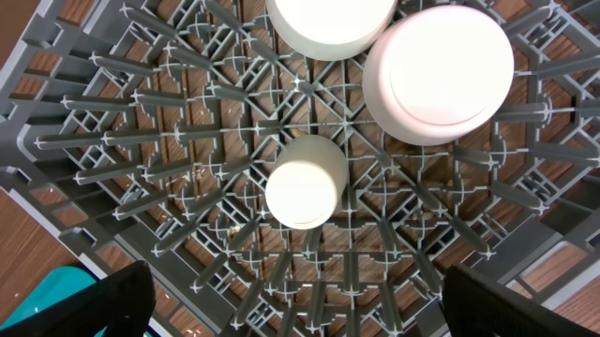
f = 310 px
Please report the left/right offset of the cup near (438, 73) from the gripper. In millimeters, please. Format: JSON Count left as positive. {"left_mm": -104}
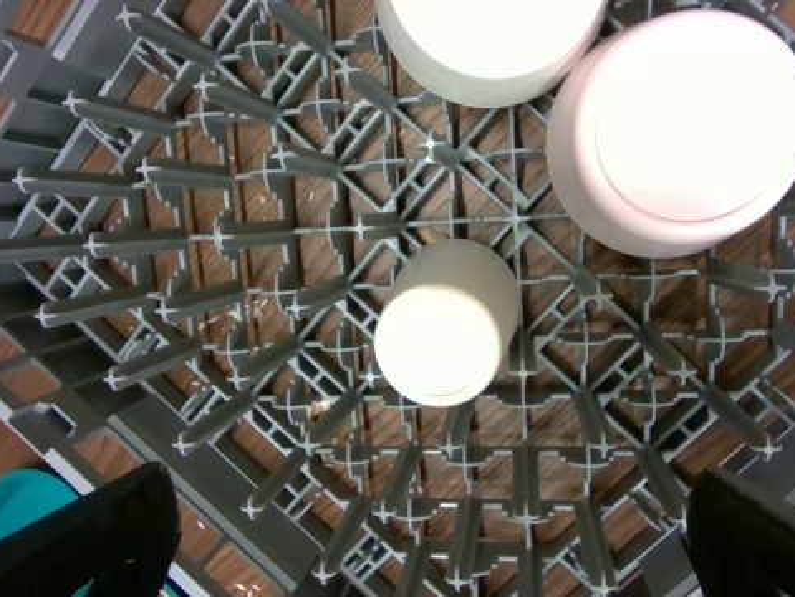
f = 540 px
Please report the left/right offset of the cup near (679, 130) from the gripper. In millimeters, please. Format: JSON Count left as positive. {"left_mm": -104}
